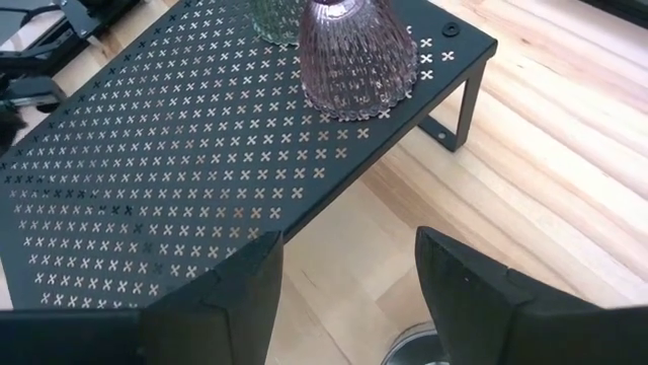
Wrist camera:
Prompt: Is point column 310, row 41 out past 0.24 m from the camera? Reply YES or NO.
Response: NO

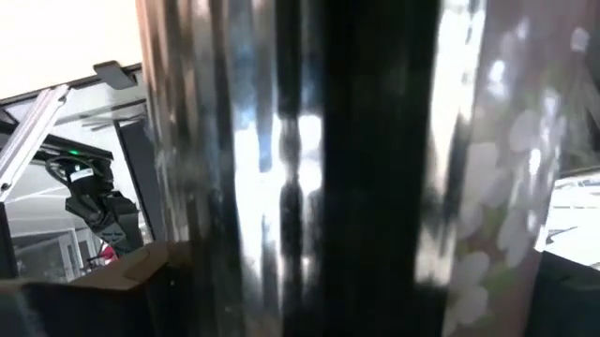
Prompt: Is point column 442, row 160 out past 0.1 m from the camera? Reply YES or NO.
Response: NO

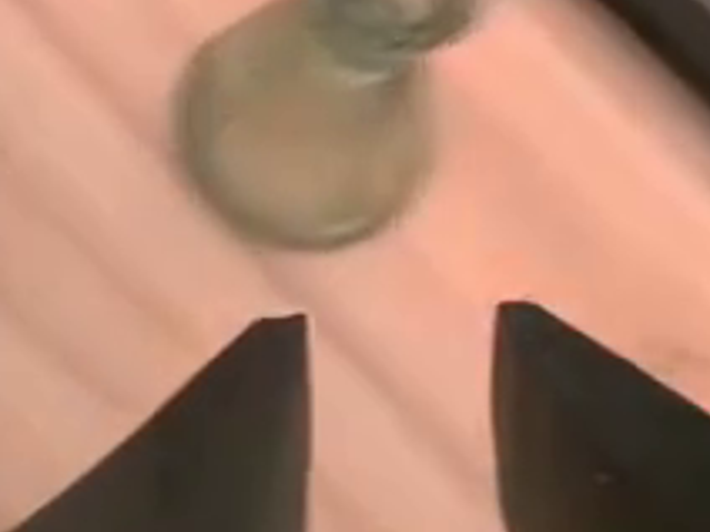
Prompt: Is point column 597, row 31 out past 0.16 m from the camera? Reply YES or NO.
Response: YES

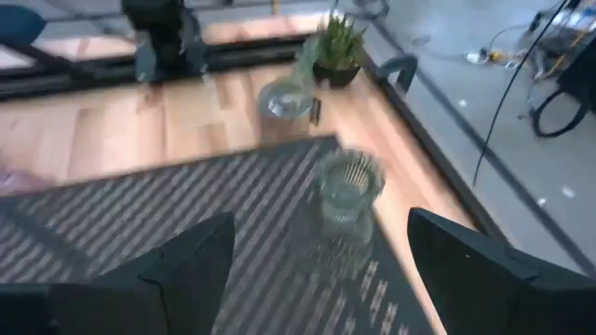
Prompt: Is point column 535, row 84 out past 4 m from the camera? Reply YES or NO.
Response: NO

